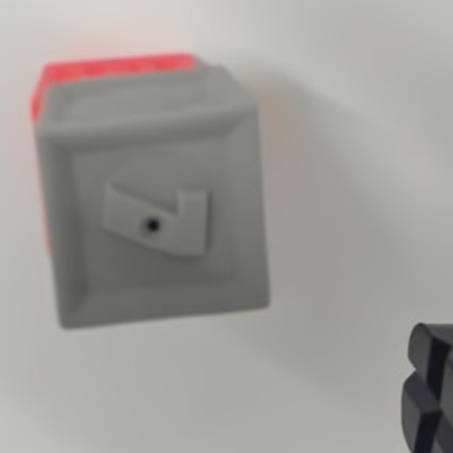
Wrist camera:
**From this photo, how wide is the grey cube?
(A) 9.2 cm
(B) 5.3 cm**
B

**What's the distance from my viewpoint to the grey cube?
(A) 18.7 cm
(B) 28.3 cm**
A

